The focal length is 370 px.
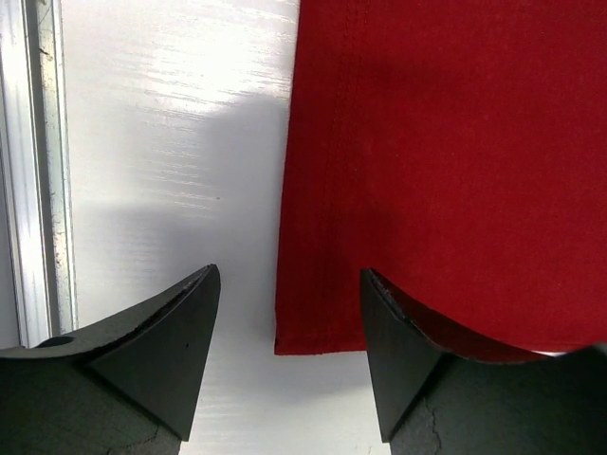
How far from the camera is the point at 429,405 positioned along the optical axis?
2.72 inches

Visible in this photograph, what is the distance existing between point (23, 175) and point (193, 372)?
4.18 inches

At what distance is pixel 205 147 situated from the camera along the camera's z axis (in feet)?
0.451

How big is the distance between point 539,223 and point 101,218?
0.184 m

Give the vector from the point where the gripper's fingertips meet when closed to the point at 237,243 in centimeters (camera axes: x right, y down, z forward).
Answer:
(-2.0, -1.2, 0.0)

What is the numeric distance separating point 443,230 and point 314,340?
0.073 metres

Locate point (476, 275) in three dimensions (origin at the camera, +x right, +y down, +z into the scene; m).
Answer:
(0.079, 0.021, 0.167)

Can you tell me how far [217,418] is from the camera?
0.556ft

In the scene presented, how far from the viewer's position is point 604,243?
172mm

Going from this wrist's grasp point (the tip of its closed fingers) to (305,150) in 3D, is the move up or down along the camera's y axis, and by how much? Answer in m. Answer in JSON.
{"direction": "up", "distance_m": 0.048}

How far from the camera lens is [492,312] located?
173 millimetres

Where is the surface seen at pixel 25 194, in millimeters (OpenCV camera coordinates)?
(-112, -14, 149)

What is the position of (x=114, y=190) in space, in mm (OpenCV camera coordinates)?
(-70, -15, 137)

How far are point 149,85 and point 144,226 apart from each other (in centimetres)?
5.1

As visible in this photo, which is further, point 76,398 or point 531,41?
point 531,41

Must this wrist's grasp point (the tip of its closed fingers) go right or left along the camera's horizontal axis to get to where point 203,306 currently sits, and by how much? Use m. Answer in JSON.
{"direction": "left", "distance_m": 0.028}

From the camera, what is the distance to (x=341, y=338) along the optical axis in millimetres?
165

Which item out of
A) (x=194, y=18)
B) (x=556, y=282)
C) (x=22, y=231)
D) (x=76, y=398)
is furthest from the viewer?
(x=556, y=282)

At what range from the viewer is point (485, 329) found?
17.4cm

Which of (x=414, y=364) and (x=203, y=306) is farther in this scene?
(x=203, y=306)

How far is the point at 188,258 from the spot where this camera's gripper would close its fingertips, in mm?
40

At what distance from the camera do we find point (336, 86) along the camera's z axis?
0.137 m

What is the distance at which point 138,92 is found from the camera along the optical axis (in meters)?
0.130

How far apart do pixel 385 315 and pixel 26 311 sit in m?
0.157

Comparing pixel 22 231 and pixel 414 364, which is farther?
pixel 22 231

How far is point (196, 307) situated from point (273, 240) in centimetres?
4.4

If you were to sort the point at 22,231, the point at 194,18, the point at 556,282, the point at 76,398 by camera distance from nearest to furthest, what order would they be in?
the point at 76,398 < the point at 194,18 < the point at 22,231 < the point at 556,282
